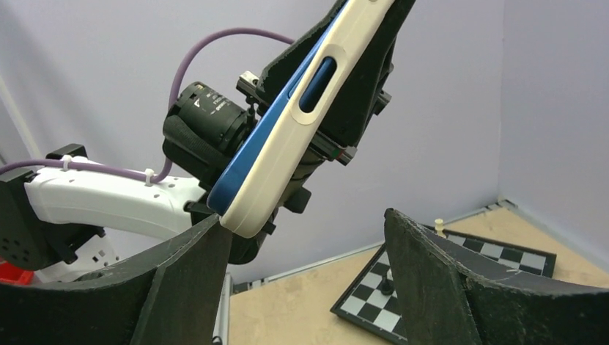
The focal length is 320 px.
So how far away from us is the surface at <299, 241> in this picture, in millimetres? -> about 788mm
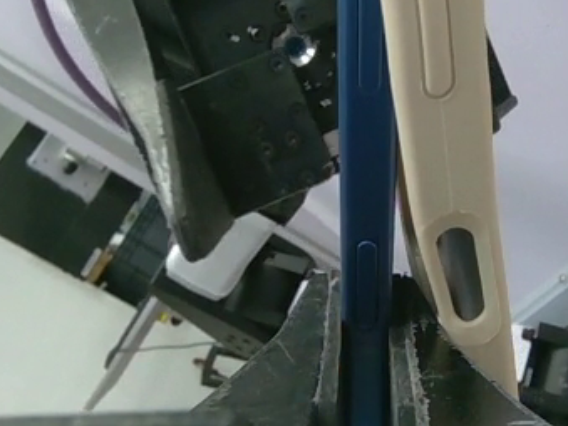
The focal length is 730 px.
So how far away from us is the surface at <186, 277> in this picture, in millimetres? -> about 566mm
